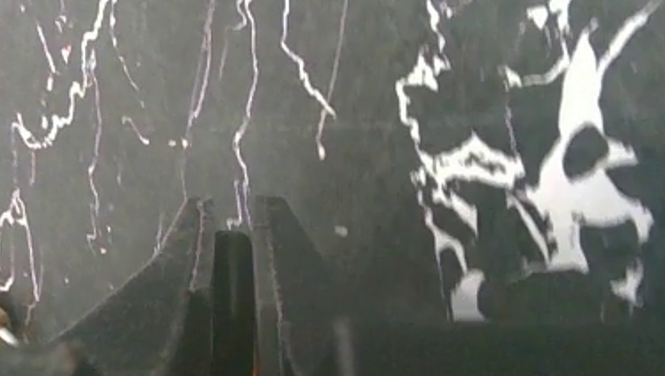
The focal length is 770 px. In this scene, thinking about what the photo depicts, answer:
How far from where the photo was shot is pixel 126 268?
232mm

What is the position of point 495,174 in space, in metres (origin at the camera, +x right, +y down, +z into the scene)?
(0.029, -0.003, 0.144)

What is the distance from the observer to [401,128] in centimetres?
15.5

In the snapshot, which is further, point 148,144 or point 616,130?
point 148,144

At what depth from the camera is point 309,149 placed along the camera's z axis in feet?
0.567

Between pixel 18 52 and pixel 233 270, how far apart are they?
174 mm

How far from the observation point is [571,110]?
0.132 meters

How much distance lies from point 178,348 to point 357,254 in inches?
3.84

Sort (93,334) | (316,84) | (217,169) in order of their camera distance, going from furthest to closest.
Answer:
(217,169) > (316,84) > (93,334)

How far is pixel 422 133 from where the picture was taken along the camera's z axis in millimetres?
152

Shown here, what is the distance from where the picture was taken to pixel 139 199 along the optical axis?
0.723ft

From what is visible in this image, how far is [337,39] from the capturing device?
0.526 ft

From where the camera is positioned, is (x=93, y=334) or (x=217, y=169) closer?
(x=93, y=334)

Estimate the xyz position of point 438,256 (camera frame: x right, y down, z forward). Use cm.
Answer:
(2.0, 1.3, 15.6)

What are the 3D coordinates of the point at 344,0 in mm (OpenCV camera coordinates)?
(2, -39, 157)

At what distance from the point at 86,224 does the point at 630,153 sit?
0.172 meters

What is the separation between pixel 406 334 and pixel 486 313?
0.396 feet

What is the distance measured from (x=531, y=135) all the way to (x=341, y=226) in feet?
0.164

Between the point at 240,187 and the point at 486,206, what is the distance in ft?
0.221

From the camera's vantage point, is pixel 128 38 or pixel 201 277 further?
pixel 128 38

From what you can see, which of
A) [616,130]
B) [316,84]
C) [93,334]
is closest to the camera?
[93,334]

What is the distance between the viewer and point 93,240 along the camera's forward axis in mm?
242

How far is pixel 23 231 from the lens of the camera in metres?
0.274
